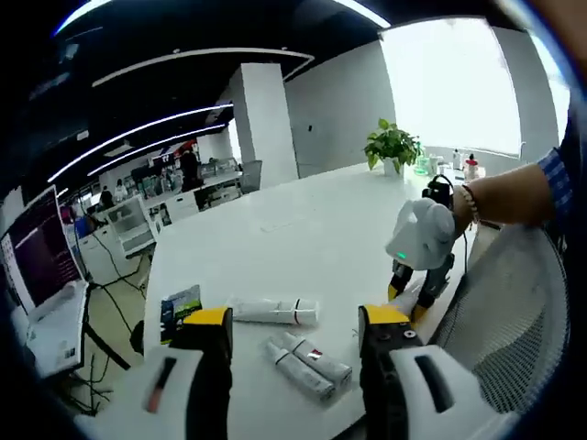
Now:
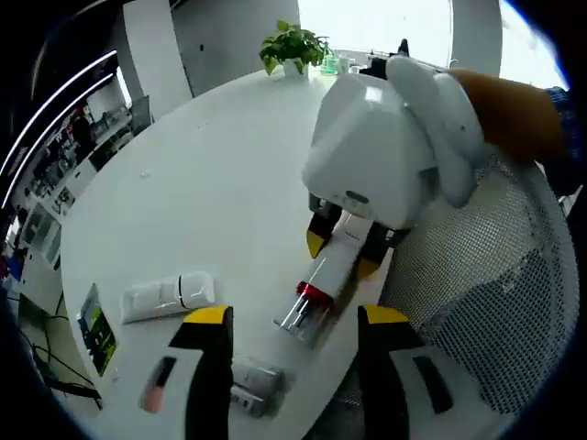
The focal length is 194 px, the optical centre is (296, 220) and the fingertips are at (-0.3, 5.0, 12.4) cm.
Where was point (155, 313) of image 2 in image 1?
[260, 319]
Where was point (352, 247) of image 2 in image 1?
[413, 296]
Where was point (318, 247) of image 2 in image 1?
[394, 295]
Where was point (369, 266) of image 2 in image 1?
[420, 310]
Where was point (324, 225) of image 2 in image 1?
[399, 281]
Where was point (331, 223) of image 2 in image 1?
[404, 281]
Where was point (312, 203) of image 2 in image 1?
[394, 267]
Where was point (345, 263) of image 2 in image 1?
[406, 307]
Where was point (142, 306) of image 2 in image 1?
[250, 311]
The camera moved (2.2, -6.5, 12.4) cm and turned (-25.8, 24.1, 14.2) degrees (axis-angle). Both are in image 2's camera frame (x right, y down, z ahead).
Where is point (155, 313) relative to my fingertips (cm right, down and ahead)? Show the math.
Match in image 1: (260, 319)
Lens distortion: too large to triangulate
Estimated depth ≈ 17.8 cm
Right of the camera ≈ -18.2 cm
Down from the camera ≈ 12.1 cm
Offset = (right, down, depth) - fingertips = (-18.2, 12.1, 17.8) - (-0.3, 5.0, 12.4) = (-17.9, 7.1, 5.4) cm
Would the fingertips close on that exact spot? no
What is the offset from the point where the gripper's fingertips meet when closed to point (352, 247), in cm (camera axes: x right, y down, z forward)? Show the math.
Match in image 1: (413, 296)
Lens distortion: too large to triangulate
Estimated depth ≈ 19.1 cm
Right of the camera ≈ 5.7 cm
Down from the camera ≈ 2.7 cm
Offset = (right, down, depth) - fingertips = (5.7, 2.7, 19.1) - (-0.3, 5.0, 12.4) = (6.0, -2.3, 6.7) cm
Would the fingertips close on that exact spot? no
